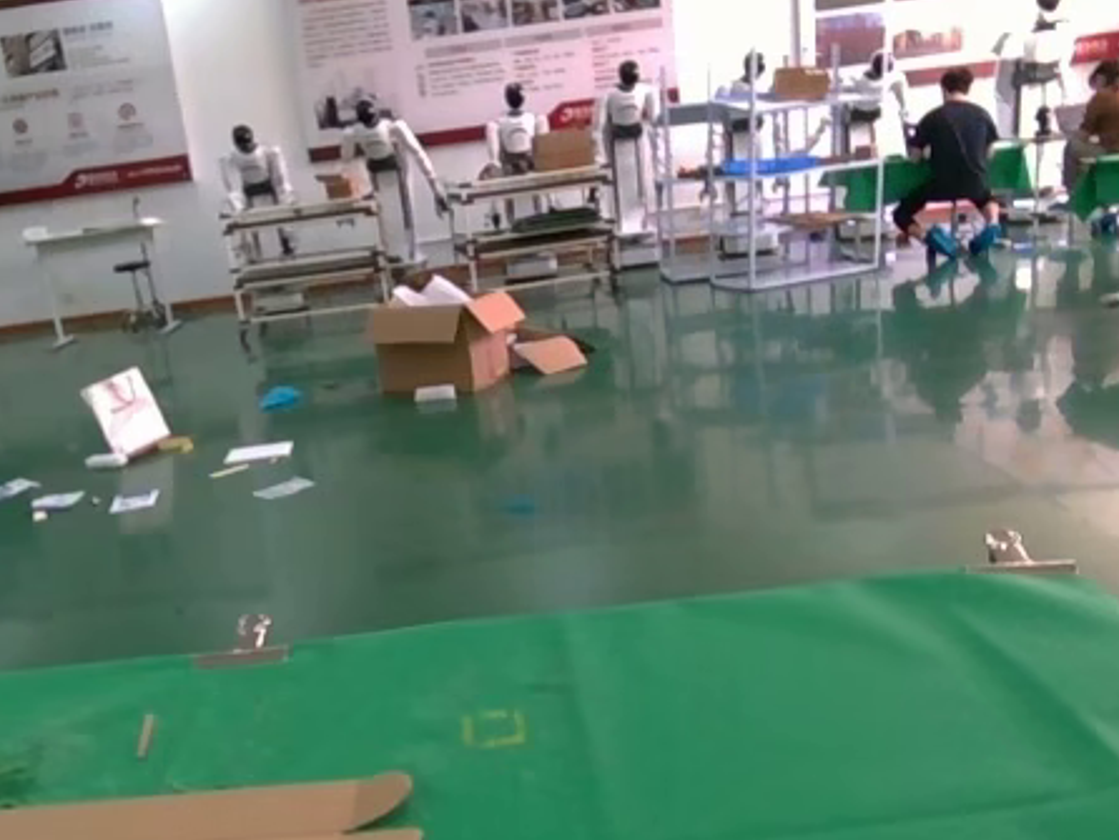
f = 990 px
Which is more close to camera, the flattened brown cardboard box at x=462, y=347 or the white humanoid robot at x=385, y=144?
flattened brown cardboard box

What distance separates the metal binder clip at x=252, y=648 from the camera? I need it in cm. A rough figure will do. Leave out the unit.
77

